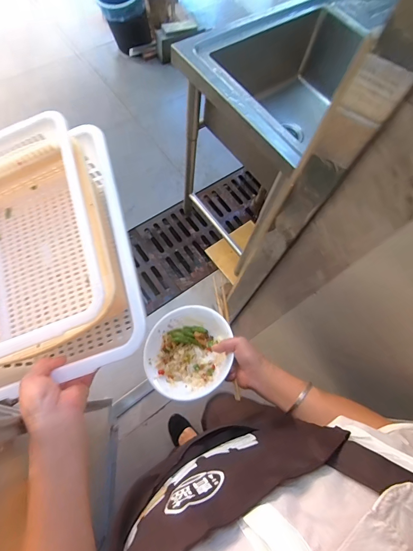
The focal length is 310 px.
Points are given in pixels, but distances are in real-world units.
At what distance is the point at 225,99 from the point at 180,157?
90.2 centimetres

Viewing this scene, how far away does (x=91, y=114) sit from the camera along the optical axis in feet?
6.390

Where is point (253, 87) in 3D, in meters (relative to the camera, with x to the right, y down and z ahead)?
(0.222, -0.888, 1.485)

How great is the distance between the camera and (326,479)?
0.245 meters

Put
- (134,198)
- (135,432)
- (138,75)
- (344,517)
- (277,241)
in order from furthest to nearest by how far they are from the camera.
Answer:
1. (138,75)
2. (134,198)
3. (135,432)
4. (277,241)
5. (344,517)

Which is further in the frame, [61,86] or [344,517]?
[61,86]

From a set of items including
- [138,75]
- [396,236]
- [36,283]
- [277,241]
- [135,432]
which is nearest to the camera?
[396,236]

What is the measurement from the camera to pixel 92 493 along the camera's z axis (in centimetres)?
89.1

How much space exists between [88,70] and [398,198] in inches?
90.51

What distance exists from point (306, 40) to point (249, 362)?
1265 mm

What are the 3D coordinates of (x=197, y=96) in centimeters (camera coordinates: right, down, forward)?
(-3.0, -57.6, 101.1)

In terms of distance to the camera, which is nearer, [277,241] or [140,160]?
[277,241]

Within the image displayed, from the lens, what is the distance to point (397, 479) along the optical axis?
230 mm

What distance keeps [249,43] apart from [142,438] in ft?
5.717

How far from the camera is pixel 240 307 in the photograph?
94.9 cm

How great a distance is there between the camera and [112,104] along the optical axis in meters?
1.931

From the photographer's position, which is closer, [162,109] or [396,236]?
[396,236]

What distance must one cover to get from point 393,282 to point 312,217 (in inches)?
5.63

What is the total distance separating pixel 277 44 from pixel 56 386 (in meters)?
1.489

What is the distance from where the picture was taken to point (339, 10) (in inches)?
40.67

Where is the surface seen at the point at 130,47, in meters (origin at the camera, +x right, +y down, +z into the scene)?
(-0.484, -1.451, 1.999)

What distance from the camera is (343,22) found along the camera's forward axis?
3.391 ft

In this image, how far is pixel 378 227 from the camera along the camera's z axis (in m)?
0.392
